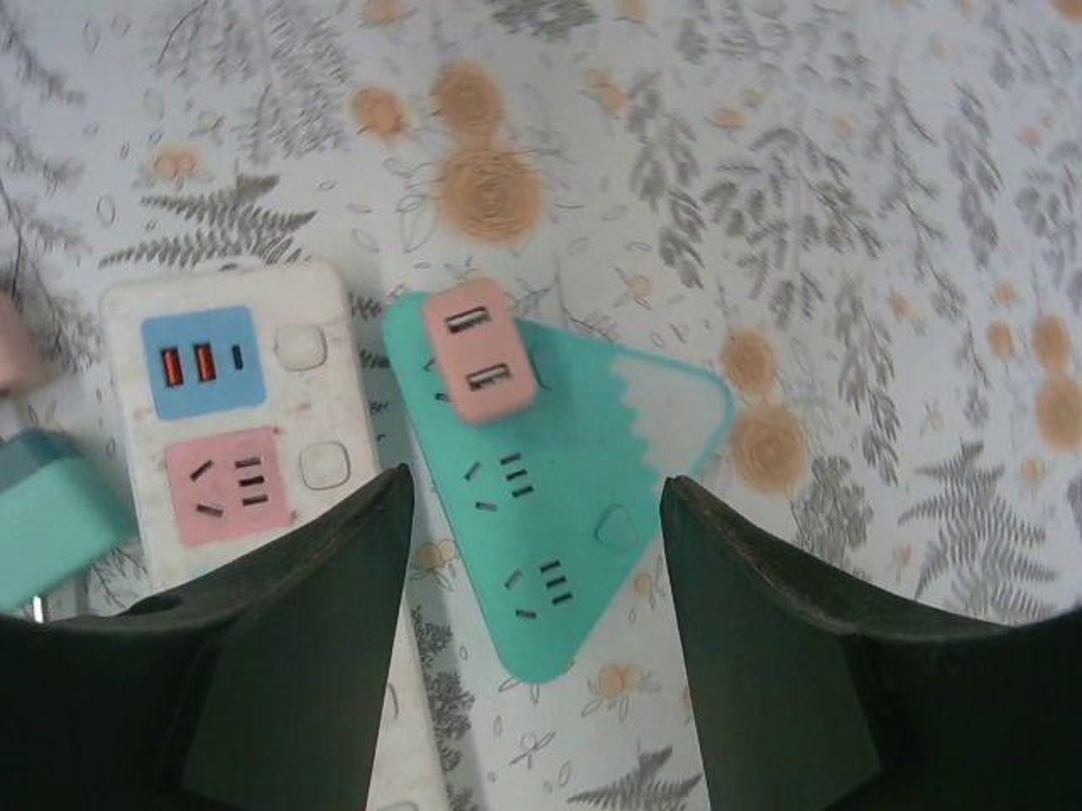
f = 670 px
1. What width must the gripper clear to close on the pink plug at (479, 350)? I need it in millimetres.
approx. 25 mm
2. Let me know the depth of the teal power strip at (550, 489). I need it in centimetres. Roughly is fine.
approx. 24 cm
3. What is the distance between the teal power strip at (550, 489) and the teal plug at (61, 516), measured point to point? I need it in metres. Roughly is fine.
approx. 0.16 m
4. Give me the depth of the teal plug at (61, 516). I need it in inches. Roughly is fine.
approx. 8 in
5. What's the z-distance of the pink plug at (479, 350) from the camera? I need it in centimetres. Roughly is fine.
approx. 20 cm
